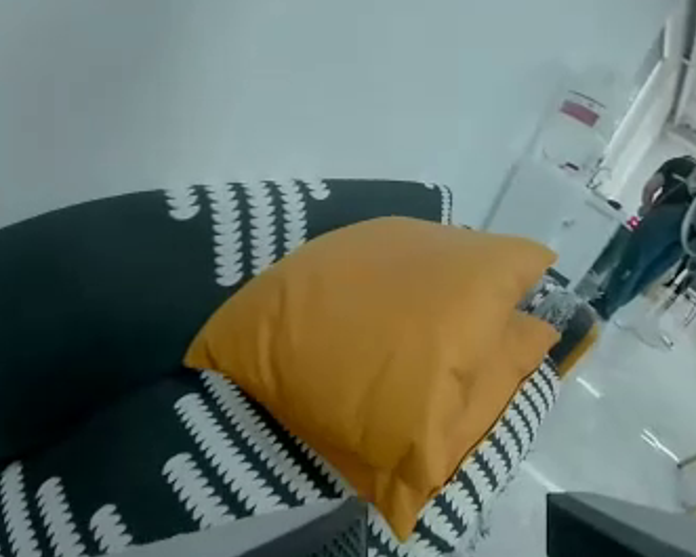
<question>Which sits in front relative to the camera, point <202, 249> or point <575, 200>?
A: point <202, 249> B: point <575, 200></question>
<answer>A</answer>
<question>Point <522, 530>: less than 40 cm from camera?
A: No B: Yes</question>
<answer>A</answer>
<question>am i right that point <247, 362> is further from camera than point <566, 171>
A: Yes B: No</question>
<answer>B</answer>
